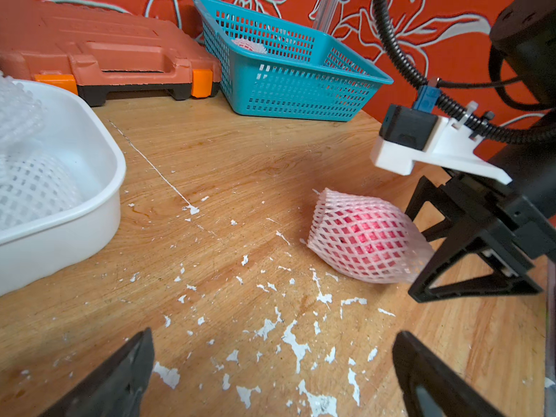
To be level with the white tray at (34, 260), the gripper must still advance 5.7 cm.
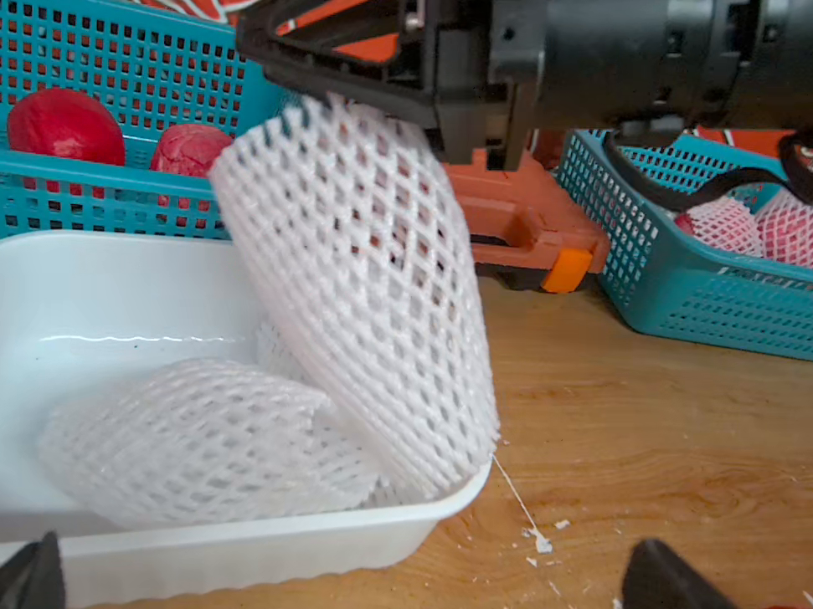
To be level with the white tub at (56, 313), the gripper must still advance 20.3 cm.
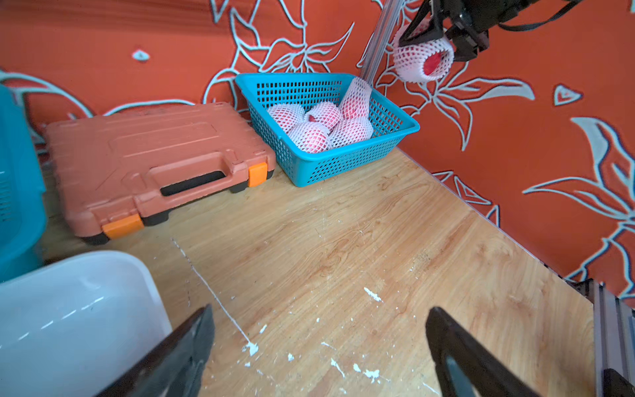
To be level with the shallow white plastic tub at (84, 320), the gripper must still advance 8.2 cm.
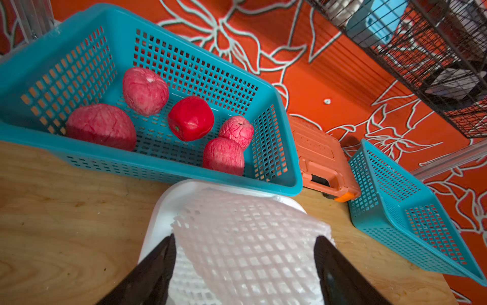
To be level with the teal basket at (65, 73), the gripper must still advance 15.8 cm.
